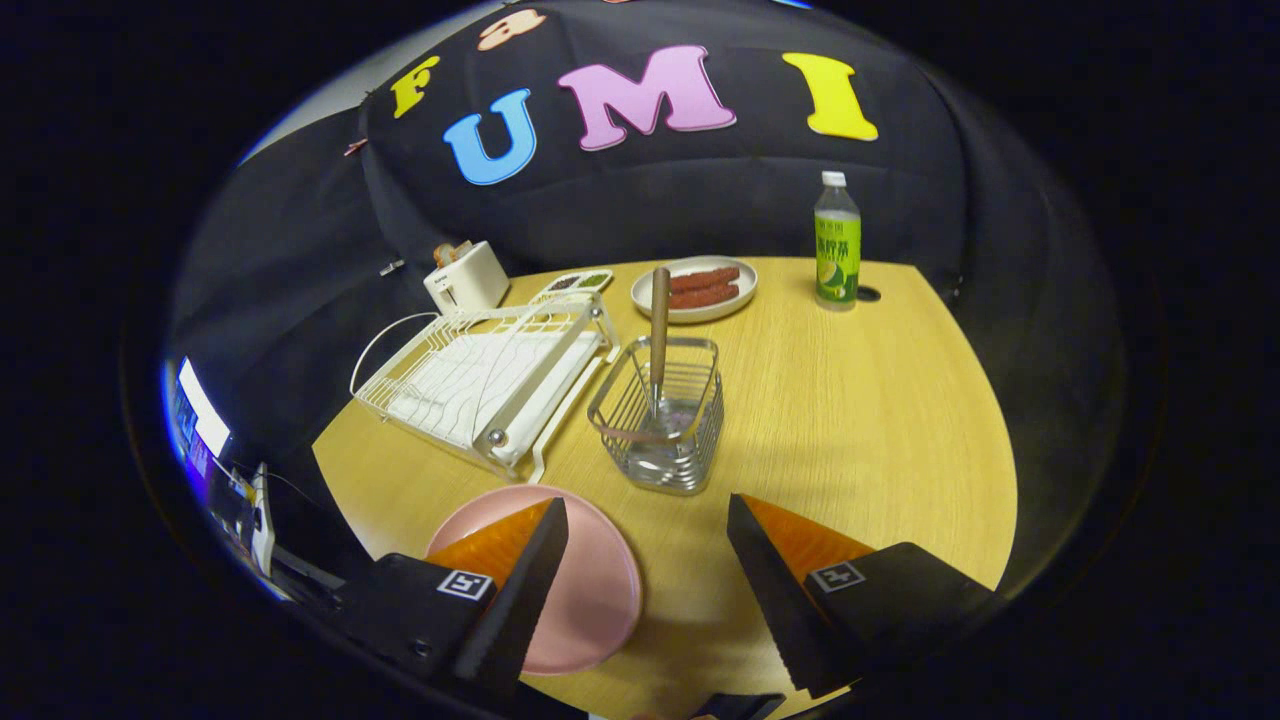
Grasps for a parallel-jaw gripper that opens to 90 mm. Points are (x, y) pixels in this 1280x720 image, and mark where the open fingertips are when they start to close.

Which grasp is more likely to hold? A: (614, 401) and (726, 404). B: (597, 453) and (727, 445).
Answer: A

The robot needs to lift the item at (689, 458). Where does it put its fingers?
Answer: [[610, 395], [727, 389]]

